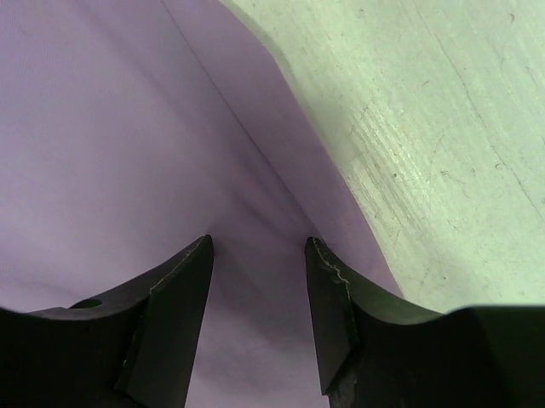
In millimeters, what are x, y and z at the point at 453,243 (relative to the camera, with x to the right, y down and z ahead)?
(75, 14, 138)

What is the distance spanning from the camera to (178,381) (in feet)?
0.321

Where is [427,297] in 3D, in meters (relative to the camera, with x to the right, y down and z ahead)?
(0.068, 0.039, 0.146)

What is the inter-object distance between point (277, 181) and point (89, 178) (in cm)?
8.3

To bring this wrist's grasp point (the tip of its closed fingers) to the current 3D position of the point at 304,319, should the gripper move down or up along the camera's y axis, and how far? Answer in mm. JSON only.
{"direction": "down", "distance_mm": 34}

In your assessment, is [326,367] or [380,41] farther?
[380,41]

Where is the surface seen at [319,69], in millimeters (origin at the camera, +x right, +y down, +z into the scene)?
(18, -53, 127)

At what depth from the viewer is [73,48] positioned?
13.0 centimetres

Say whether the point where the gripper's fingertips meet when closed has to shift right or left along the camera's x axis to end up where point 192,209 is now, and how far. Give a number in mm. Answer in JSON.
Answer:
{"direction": "left", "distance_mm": 29}

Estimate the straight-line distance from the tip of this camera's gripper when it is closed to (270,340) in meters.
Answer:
0.046

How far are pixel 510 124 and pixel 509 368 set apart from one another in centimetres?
12.6

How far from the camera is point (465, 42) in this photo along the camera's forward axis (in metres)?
0.119

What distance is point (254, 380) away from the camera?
6.44 inches

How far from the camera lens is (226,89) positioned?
0.129m

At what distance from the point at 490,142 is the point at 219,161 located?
0.107 meters

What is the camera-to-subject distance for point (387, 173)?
13.4 centimetres

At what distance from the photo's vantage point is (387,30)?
121 mm

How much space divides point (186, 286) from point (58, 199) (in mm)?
88

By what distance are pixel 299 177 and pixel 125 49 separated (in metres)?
0.084

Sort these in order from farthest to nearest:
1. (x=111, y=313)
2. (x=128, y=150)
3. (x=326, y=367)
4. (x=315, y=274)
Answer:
1. (x=128, y=150)
2. (x=315, y=274)
3. (x=326, y=367)
4. (x=111, y=313)

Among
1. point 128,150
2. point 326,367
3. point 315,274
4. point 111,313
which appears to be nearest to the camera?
point 111,313

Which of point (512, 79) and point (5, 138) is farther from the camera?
point (5, 138)

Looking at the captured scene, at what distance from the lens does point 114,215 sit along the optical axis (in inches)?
5.89

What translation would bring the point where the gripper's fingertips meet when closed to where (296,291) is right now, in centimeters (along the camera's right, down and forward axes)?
(1.7, 2.0, 0.0)

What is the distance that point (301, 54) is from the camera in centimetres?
12.6

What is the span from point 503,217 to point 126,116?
0.159 meters

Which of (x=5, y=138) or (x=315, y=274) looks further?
(x=5, y=138)
